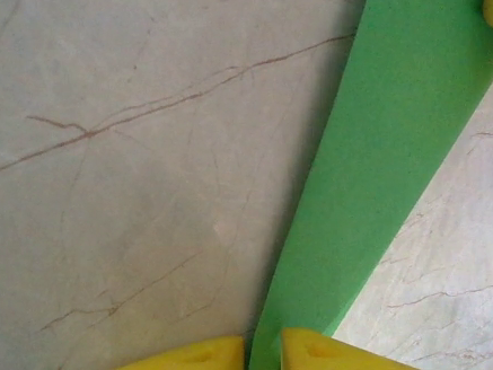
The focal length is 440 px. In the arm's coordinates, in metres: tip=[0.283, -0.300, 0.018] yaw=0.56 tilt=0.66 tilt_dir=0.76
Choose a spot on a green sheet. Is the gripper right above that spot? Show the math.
Green sheet: pixel (424, 61)
Spot straight below the gripper: (255, 351)
Gap right in the image ≈ 0.042 m
Gap up in the image ≈ 0.057 m
Image right, in the arm's axes = (cos(yaw), sin(yaw)) = (cos(0.56), sin(0.56)) = (0.847, 0.531)
Image up, in the arm's axes = (-sin(yaw), cos(yaw)) = (-0.531, 0.847)
Move = gap right × image right + gap up × image up = 0.042 × (0.847, 0.531) + 0.057 × (-0.531, 0.847) = (0.005, 0.071) m
Target = tip + move = (0.283, -0.300) + (0.005, 0.071) = (0.288, -0.229) m
Distance to move = √(0.005² + 0.071²) = 0.071 m
Lined up (within 0.02 m)? 0.071 ≥ 0.02, so no
